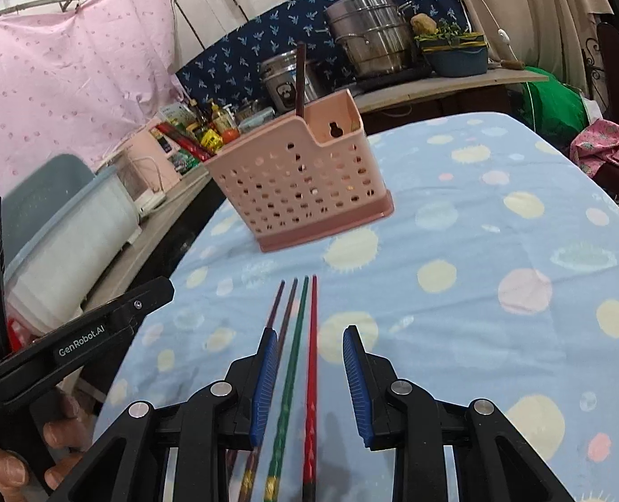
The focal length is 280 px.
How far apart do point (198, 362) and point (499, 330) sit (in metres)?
0.290

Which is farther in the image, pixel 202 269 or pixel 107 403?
pixel 202 269

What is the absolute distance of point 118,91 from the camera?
2.700 feet

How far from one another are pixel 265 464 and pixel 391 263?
20.6 centimetres

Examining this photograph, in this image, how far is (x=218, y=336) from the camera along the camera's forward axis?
0.289 metres

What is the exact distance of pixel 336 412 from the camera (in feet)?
0.561

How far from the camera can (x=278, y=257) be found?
0.352 m

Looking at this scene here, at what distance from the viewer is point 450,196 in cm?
28.6

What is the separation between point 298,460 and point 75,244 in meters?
0.526

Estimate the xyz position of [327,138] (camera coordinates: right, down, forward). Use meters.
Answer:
(0.022, -0.138, 0.320)

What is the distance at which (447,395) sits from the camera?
145mm

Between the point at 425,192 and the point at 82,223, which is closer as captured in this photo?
the point at 425,192

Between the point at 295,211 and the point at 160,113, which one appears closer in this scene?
the point at 295,211

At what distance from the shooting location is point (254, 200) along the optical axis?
1.085ft

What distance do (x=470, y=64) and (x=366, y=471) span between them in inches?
38.73

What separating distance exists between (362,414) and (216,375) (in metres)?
0.217

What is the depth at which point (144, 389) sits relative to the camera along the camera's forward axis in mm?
272

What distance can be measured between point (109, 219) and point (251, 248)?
352mm

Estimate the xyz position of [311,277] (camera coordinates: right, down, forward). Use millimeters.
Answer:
(3, 28, 295)

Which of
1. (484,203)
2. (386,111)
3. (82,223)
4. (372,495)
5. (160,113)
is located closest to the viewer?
(372,495)

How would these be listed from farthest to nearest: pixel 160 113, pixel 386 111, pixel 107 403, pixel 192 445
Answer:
1. pixel 160 113
2. pixel 386 111
3. pixel 107 403
4. pixel 192 445

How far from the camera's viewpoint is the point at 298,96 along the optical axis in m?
0.254

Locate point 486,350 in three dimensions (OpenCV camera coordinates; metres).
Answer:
(0.121, 0.066, 0.152)
